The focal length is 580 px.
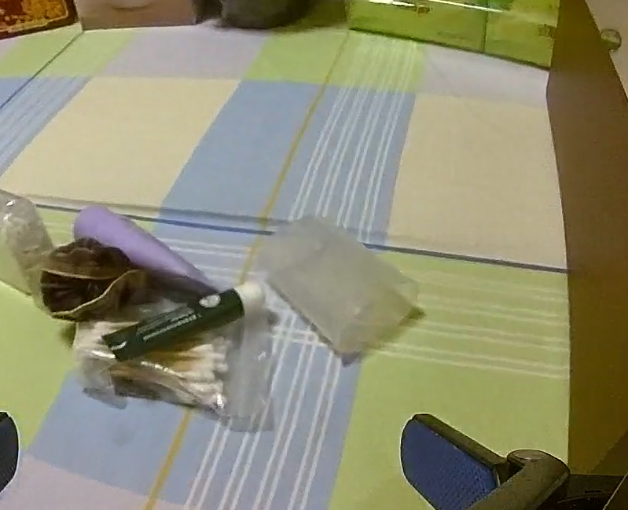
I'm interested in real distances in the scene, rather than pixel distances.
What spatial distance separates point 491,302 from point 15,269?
273 millimetres

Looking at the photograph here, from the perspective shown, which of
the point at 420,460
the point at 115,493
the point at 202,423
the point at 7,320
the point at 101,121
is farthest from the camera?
the point at 101,121

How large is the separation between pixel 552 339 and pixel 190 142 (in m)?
0.287

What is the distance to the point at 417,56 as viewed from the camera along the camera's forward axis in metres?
0.510

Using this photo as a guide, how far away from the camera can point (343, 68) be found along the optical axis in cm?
49.8

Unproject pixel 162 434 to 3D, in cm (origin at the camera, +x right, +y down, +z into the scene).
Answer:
(-7.0, 8.6, 26.4)

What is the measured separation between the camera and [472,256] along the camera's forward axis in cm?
34.3

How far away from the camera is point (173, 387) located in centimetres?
27.0

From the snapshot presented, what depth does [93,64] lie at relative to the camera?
52.8 centimetres

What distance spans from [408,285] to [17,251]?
0.216 m

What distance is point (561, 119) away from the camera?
389mm

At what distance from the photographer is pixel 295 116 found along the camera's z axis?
1.463ft

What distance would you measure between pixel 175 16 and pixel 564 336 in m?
0.482

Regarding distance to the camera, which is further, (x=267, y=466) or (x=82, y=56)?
(x=82, y=56)

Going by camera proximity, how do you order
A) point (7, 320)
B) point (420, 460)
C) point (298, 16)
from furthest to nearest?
point (298, 16) > point (7, 320) > point (420, 460)

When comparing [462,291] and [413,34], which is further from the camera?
[413,34]

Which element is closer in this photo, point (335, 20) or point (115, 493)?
point (115, 493)

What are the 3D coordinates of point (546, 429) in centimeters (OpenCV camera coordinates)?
(11.6, 8.2, 26.3)

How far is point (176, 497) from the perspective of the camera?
241 millimetres

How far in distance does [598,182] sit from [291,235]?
0.173 m

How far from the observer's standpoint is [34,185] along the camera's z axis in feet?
1.318

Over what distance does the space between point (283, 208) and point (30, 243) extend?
0.157m

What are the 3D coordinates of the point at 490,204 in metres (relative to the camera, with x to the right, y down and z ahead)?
(0.117, -0.033, 0.374)
